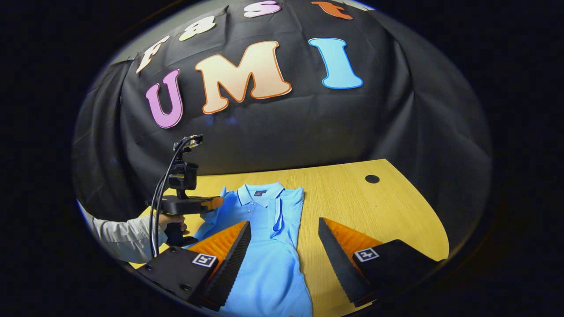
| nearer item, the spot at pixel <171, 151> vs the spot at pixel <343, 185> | The spot at pixel <343, 185>. |
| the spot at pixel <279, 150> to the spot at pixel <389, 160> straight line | 55.2 centimetres. |
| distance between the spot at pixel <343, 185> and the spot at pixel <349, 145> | 21.6 centimetres. |
